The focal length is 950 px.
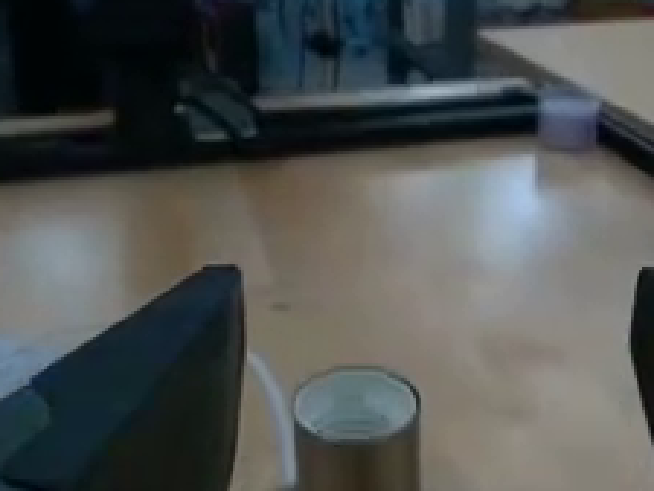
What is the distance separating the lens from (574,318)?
1.703ft

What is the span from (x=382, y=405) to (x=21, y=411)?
235 mm

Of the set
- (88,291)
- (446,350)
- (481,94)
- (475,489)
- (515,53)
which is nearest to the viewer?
(475,489)

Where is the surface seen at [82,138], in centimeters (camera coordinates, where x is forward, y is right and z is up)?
(75.8, -19.4, 8.6)

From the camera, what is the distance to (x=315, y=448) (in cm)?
29.7

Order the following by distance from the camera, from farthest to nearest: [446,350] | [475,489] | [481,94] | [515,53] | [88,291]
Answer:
[515,53] → [481,94] → [88,291] → [446,350] → [475,489]

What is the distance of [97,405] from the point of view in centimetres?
7.4

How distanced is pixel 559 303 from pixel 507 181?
0.196 meters

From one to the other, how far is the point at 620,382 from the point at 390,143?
14.98 inches

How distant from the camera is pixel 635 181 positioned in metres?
0.707

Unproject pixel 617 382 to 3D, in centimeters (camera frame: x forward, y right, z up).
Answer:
(46.1, 13.9, -6.5)

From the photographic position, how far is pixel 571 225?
2.078 ft

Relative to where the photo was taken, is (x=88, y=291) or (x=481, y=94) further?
(x=481, y=94)

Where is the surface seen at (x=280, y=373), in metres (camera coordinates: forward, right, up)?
(0.474, -0.022, -0.061)

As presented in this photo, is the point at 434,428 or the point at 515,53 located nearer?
the point at 434,428

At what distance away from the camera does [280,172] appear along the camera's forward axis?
74.4 cm

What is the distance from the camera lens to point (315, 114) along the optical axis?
2.704 feet

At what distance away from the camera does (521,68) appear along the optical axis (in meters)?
1.097

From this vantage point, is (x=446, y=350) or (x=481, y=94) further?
(x=481, y=94)

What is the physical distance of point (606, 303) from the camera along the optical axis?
532 millimetres

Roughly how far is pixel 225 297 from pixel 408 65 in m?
2.596

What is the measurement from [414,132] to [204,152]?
176 millimetres

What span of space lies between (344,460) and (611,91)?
29.23 inches
